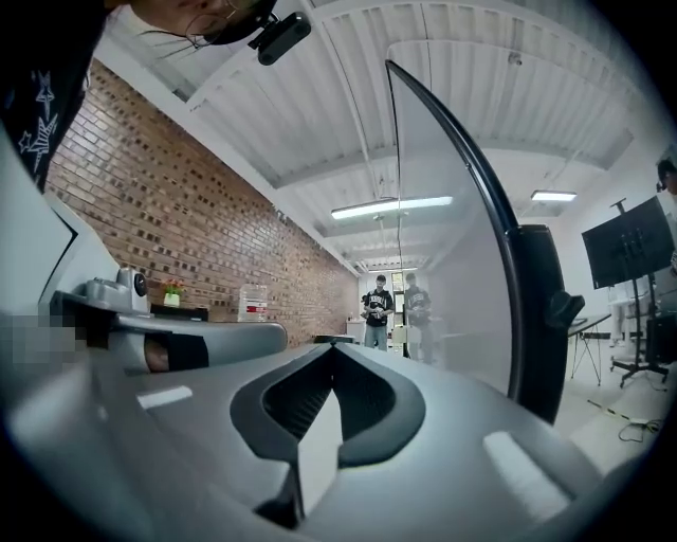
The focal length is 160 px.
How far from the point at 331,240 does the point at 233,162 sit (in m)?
2.613

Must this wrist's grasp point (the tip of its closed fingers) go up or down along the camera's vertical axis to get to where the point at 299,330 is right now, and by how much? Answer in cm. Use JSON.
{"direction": "down", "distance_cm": 80.9}

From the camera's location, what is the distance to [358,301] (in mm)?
4635

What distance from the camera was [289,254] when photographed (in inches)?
79.30

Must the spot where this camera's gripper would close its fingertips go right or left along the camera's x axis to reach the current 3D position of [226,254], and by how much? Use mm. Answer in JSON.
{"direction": "left", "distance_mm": 942}

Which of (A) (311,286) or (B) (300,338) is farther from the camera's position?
(A) (311,286)

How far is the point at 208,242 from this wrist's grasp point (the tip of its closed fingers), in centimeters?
138.3

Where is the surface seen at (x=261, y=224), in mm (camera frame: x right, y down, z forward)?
(-835, -456, 1582)

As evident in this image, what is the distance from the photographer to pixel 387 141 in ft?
4.449

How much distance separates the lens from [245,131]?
1159 mm

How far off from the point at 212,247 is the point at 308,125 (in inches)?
54.44

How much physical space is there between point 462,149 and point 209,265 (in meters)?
1.456

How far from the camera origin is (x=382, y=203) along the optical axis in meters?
1.812

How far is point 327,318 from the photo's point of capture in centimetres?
288.5

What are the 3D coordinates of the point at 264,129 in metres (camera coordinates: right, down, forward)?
(-0.727, -1.341, 1.181)

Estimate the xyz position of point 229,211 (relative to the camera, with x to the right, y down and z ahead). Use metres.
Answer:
(-0.975, -0.496, 1.199)

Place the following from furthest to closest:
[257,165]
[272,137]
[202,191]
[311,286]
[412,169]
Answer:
[311,286]
[257,165]
[272,137]
[202,191]
[412,169]

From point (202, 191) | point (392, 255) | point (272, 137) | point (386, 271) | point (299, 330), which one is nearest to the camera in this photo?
point (202, 191)

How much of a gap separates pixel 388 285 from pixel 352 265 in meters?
1.259

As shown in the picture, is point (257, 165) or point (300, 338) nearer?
point (257, 165)

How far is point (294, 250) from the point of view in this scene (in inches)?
83.77

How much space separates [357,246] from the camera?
3940 mm

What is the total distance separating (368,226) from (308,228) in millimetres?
1128

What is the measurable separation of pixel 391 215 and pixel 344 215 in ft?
3.591

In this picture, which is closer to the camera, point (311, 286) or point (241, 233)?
point (241, 233)

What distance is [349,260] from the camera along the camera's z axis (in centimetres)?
412.0

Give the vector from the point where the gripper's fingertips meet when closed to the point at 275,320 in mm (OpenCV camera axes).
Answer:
(-708, 535, 1553)
